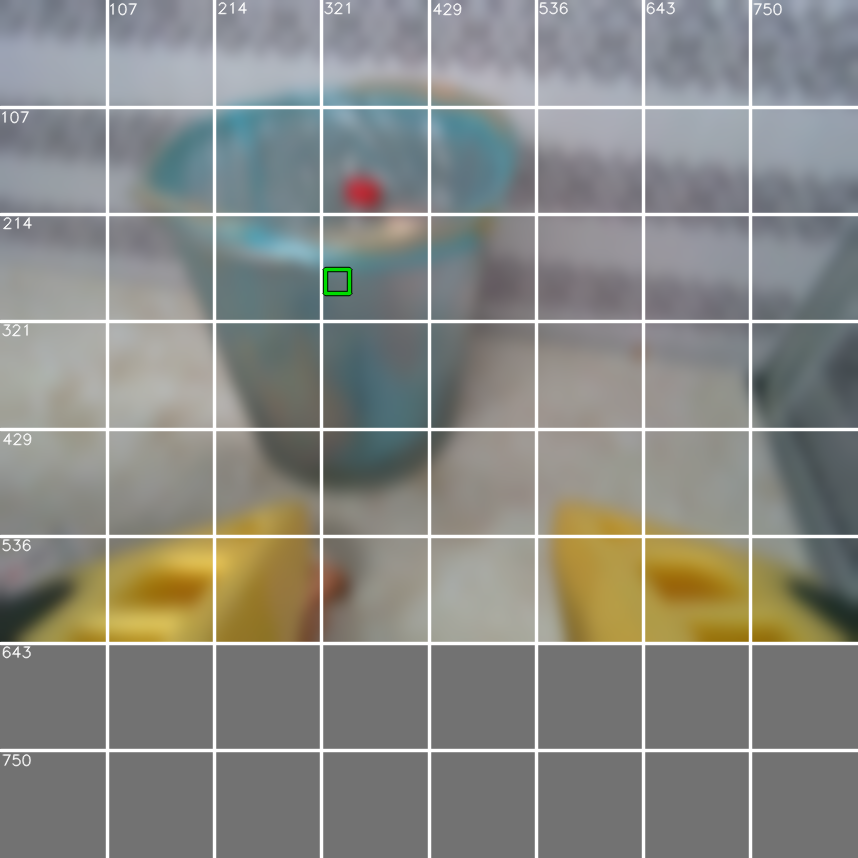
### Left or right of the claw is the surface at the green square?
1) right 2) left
2) left

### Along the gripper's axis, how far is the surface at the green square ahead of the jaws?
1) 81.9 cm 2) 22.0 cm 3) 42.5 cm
2) 22.0 cm

